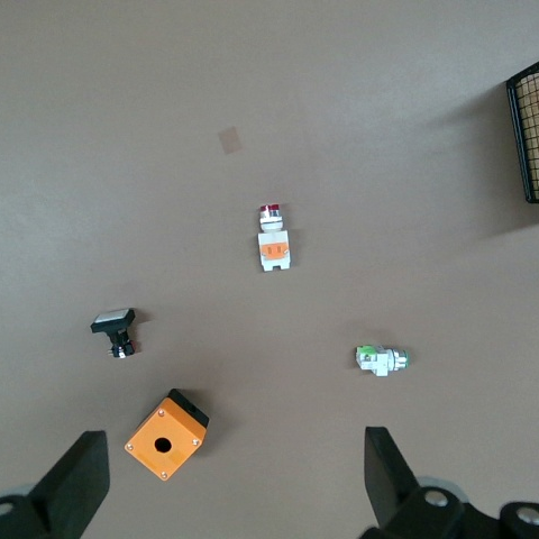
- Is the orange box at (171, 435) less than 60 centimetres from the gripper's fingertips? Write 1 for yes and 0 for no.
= 1
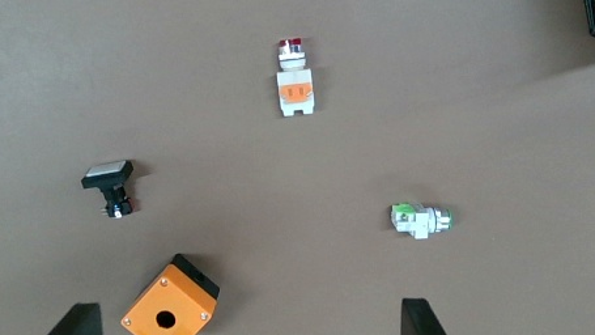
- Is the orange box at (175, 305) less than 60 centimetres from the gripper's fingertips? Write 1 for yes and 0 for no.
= 1
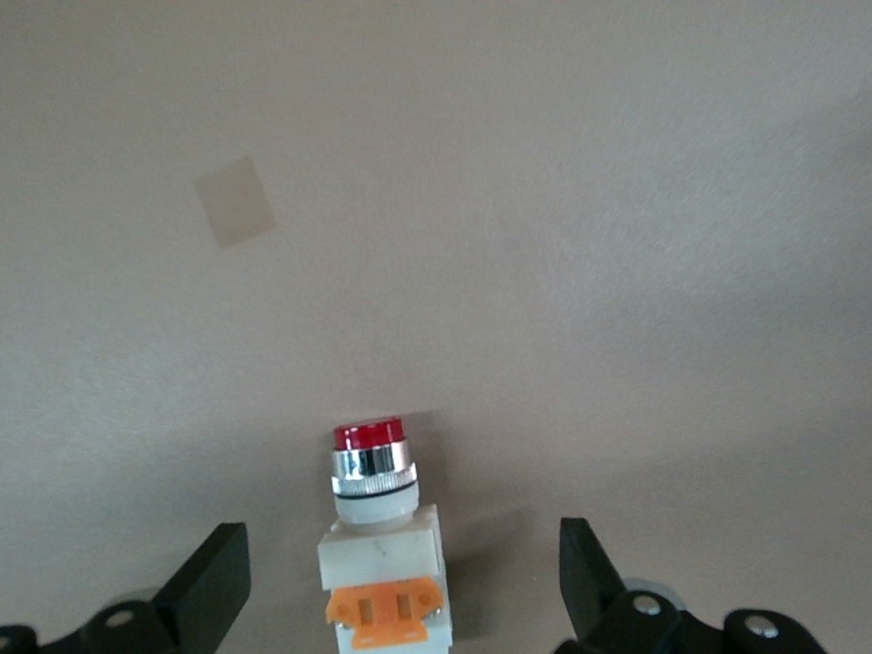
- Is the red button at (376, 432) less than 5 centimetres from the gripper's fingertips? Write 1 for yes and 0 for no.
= 1
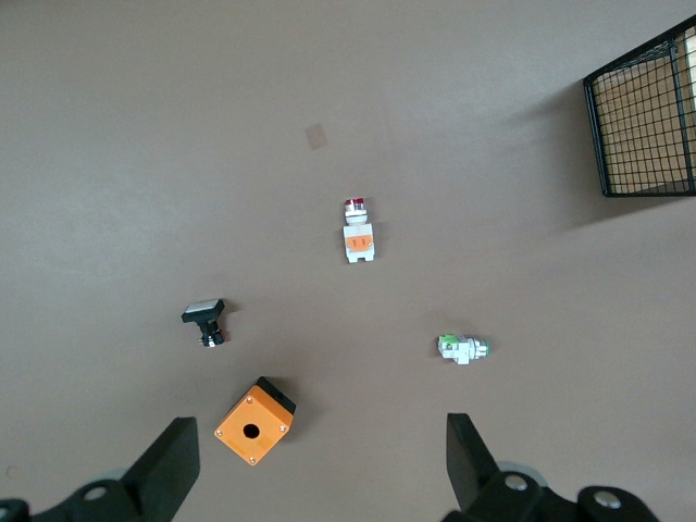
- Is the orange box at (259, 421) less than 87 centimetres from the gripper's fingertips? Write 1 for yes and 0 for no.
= 1
